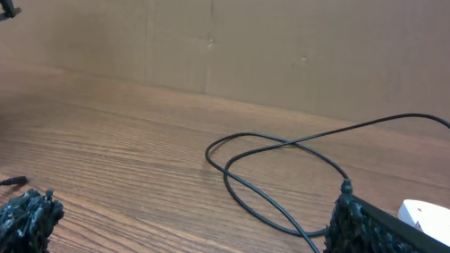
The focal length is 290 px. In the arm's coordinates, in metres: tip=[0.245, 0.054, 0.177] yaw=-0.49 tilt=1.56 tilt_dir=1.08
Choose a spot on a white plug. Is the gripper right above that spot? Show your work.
White plug: at (426, 216)
Spot straight below the gripper: below the picture
Error right in the picture: about 0.270 m
Error up in the picture: about 0.168 m
Picture right, in the arm's axes = (cos(yaw), sin(yaw)) = (cos(-0.49), sin(-0.49)) = (0.882, -0.471)
Picture up, in the arm's axes = (-sin(yaw), cos(yaw)) = (0.471, 0.882)
Move = error right * picture right + error up * picture up = 0.270 * (0.882, -0.471) + 0.168 * (0.471, 0.882) = (0.317, 0.021) m
New position = tip + move = (0.245, 0.054) + (0.317, 0.021) = (0.562, 0.075) m
Distance to move = sqrt(0.317^2 + 0.021^2) = 0.318 m
Lined up (within 0.02 m)? 0.318 >= 0.02, so no
